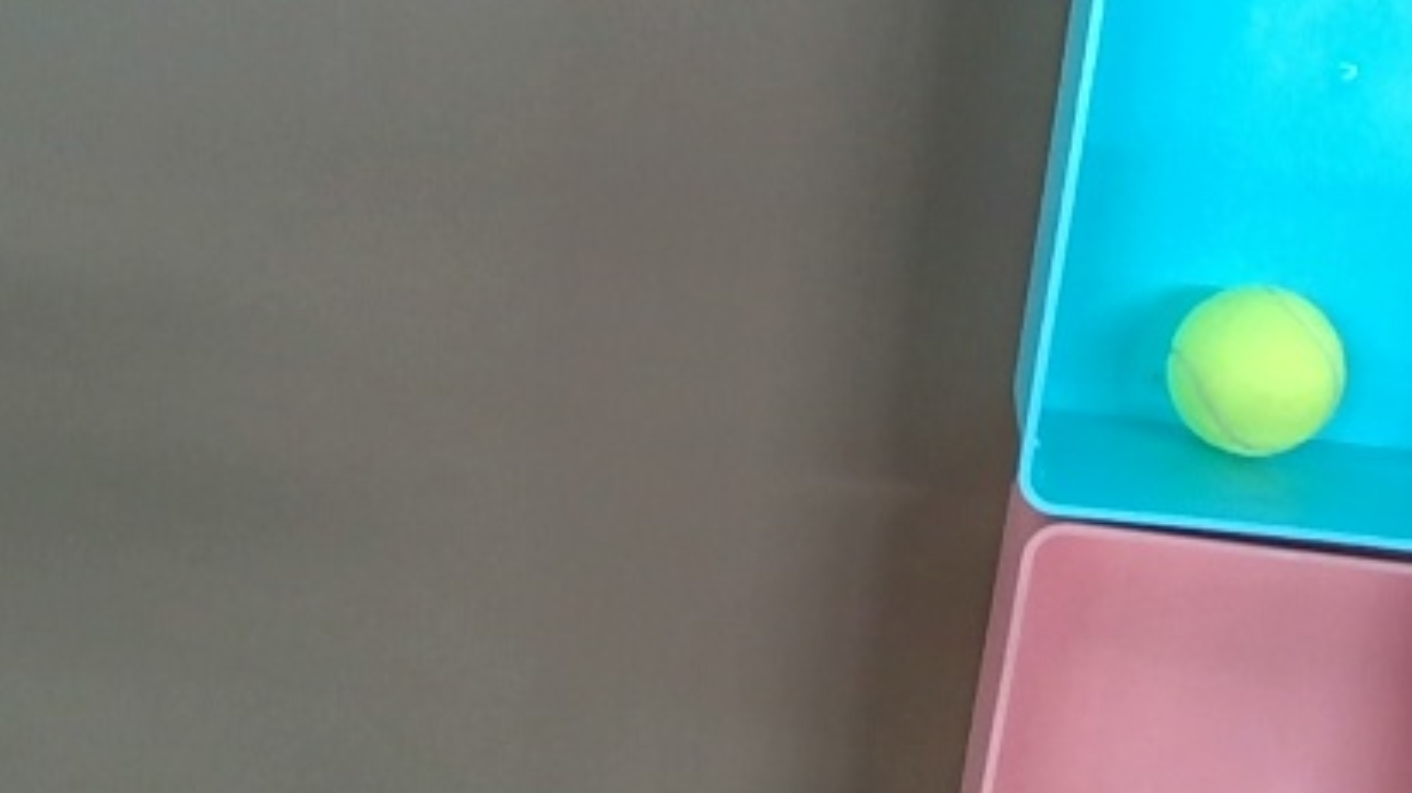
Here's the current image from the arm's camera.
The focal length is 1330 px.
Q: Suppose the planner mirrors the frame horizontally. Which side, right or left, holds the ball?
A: left
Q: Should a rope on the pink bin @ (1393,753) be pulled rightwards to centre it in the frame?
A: no
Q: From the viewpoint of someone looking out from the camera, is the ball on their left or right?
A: right
